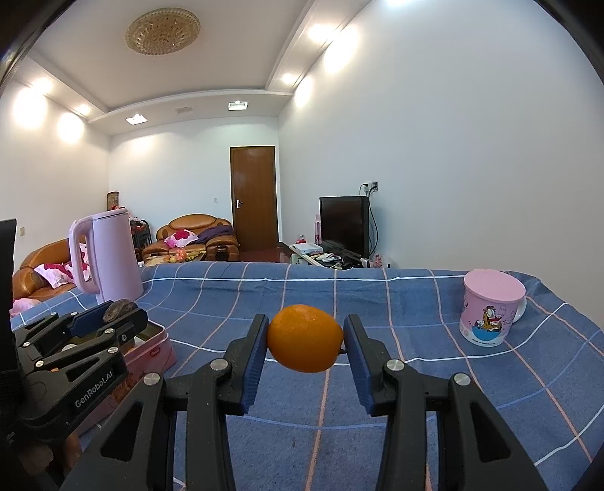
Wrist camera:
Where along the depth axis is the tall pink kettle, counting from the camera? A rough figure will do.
About 38 cm.
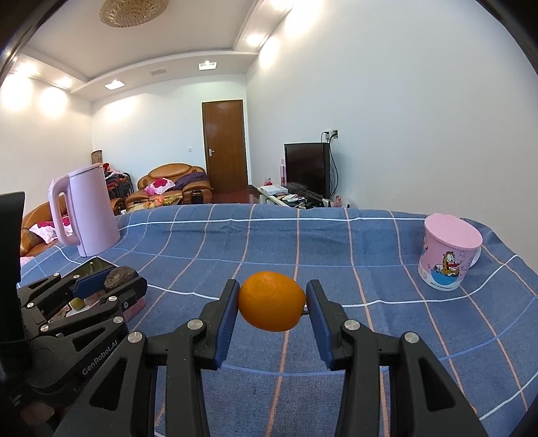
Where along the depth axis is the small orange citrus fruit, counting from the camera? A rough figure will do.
About 10 cm.
